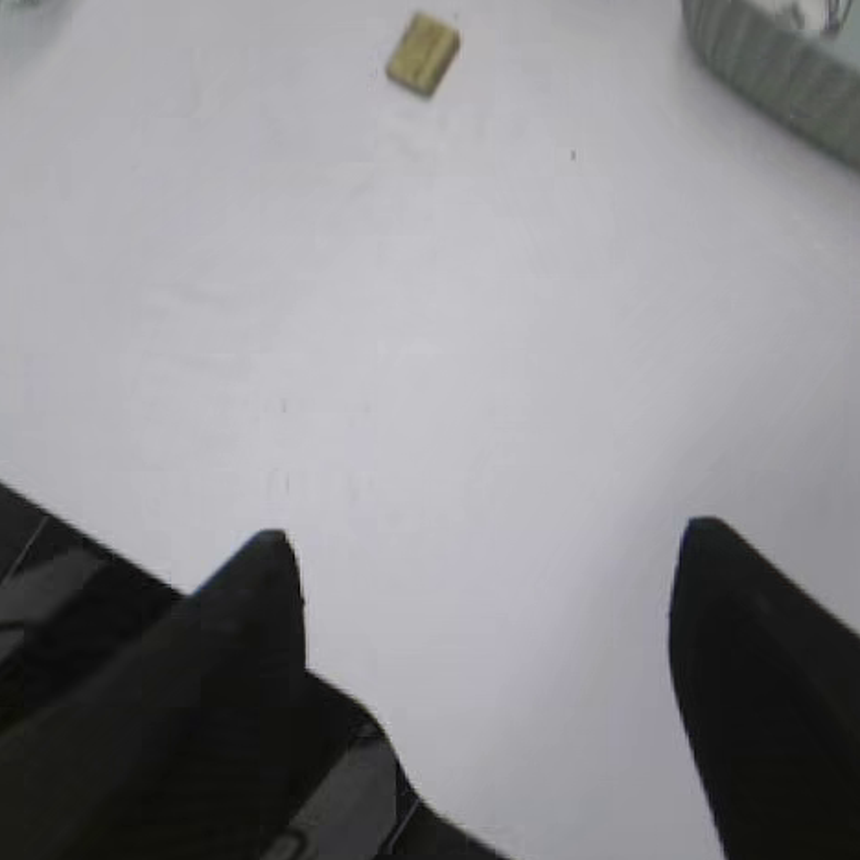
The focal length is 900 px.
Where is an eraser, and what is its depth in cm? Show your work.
Location: (424, 52)
Endpoints: (400, 41), (448, 68)
Size in the image = √((448 − 400)² + (68 − 41)²) = 55 px
Real size ≈ 2.4 cm
Depth = focal length × real size / size in the image = 900 × 2.4 / 55 = 39.3 cm
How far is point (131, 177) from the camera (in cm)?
41.2
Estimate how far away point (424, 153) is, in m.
0.41
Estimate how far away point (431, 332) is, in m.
0.41
